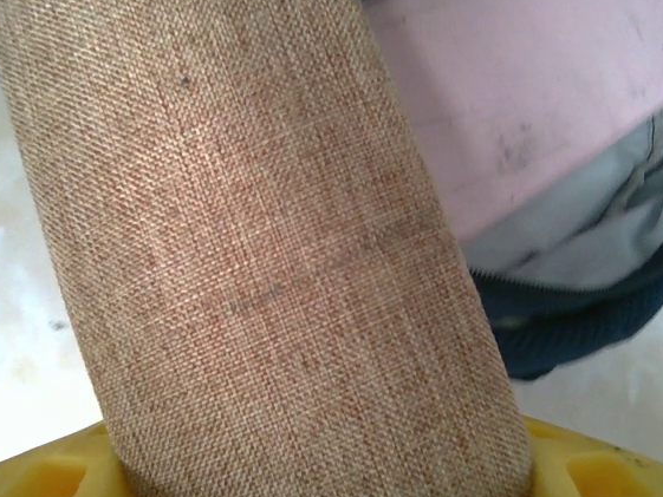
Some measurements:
Depth of the point at x=182, y=11 from the viewer (cm)? Tell me briefly. The depth of the point at x=182, y=11 is 7.8 cm.
Estimate how far from the lens the point at x=49, y=176 is. Measure in cm. Tell me briefly. The camera sees the point at x=49, y=176 at a depth of 7.6 cm.
the depth at the point at x=372, y=422 (cm)? Tell me briefly. Seen from the camera, the point at x=372, y=422 lies at a depth of 7.0 cm.
